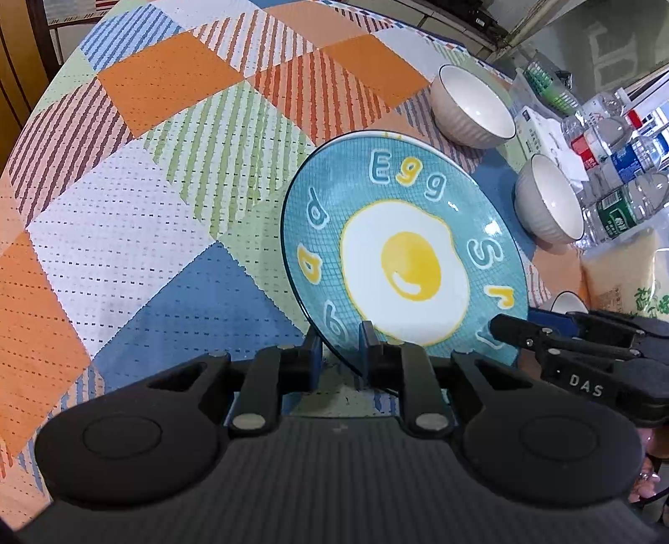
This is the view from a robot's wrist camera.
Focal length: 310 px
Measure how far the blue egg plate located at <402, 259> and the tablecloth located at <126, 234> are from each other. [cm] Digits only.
19.9
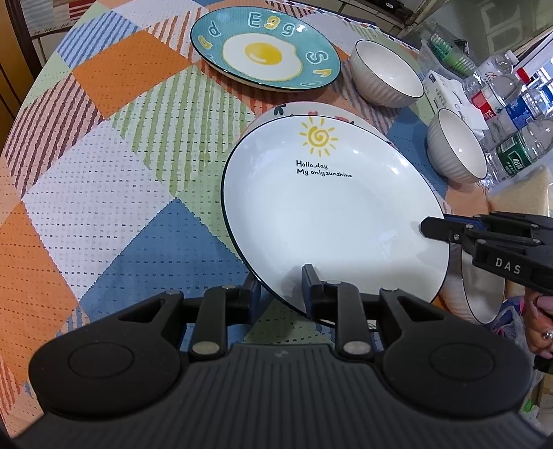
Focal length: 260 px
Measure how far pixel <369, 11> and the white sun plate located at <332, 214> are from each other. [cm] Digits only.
135.0
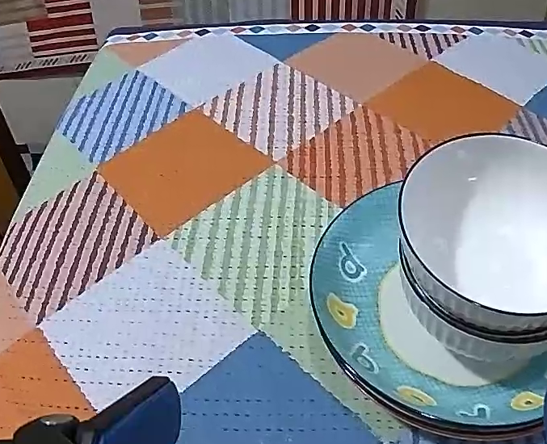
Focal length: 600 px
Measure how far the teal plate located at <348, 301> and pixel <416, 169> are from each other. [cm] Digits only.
10.2
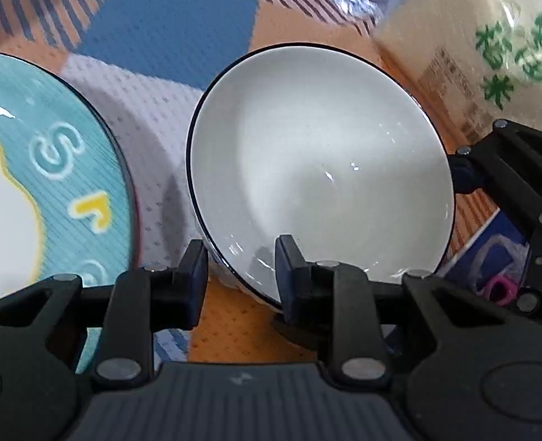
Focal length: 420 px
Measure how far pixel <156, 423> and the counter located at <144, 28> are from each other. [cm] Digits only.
29.1
